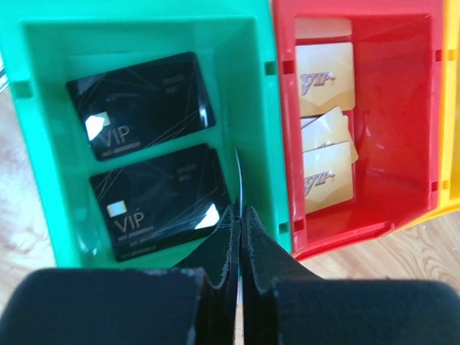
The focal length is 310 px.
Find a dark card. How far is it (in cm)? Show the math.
Position in the image: (141, 103)
Edges: (82, 122), (204, 86)
Span in the image = sqrt((204 - 82)**2 + (122 - 86)**2) = 127 px
Physical span ~ 8.4 cm
Distance = focal length * physical span / span in the image = 310 * 8.4 / 127 = 20.5 cm
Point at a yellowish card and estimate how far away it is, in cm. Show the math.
Position in the image: (328, 164)
Edges: (326, 147), (329, 205)
Span in the image = sqrt((329 - 326)**2 + (205 - 147)**2) = 58 px
Physical span ~ 5.2 cm
Distance = focal length * physical span / span in the image = 310 * 5.2 / 58 = 27.8 cm
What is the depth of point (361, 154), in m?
0.275
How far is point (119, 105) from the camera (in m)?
0.204
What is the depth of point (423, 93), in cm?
20.9
